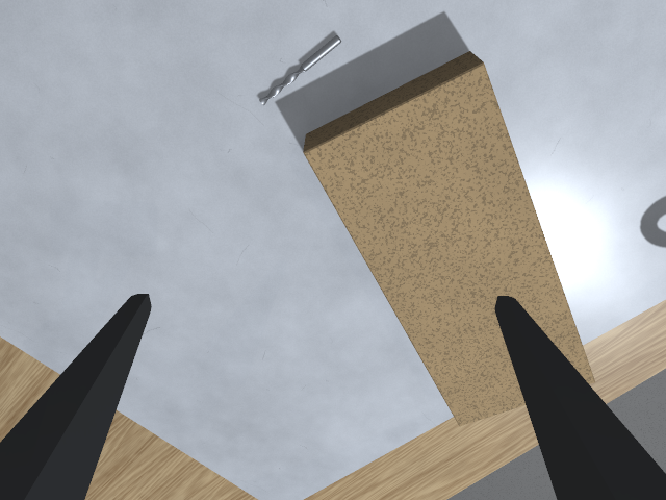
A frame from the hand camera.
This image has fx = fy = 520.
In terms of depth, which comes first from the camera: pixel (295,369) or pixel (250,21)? pixel (250,21)
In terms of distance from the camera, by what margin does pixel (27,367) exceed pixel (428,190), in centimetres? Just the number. 11.4
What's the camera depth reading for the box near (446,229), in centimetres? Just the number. 29.7
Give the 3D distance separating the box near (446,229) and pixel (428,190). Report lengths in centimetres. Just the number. 2.8
